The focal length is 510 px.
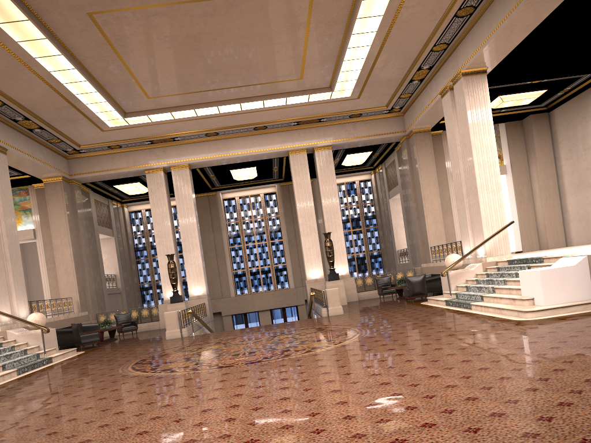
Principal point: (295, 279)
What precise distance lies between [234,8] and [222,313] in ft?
57.0

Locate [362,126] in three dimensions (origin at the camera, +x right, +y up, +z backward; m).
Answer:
(2.67, 6.15, -20.39)

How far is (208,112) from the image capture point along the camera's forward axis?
1748cm

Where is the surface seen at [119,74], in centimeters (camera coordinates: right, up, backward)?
(-479, 559, -1385)

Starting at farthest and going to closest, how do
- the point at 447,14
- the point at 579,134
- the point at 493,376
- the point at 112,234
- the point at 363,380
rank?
the point at 112,234, the point at 579,134, the point at 447,14, the point at 363,380, the point at 493,376

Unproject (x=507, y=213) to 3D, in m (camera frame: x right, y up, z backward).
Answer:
(8.81, 2.78, -21.18)

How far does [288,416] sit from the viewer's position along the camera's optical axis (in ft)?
16.2

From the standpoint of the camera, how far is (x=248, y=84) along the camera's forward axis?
15809 millimetres

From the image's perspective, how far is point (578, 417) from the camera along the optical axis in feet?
12.4

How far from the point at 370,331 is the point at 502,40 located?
809 cm

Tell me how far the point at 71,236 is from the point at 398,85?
13306 millimetres

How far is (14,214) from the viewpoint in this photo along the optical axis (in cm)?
1537

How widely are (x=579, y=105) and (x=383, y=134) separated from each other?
277 inches

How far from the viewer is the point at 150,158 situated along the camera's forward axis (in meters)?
20.1

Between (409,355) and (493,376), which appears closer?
(493,376)

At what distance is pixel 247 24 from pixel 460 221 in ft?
27.6

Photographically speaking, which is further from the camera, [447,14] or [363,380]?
[447,14]

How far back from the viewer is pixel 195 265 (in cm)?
2032

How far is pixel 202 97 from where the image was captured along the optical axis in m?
16.3

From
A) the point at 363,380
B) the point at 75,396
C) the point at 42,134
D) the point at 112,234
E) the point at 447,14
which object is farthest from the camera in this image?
the point at 112,234

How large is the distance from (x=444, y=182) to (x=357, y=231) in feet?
25.7

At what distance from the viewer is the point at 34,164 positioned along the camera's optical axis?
17.3 m

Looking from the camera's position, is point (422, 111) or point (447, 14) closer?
point (447, 14)
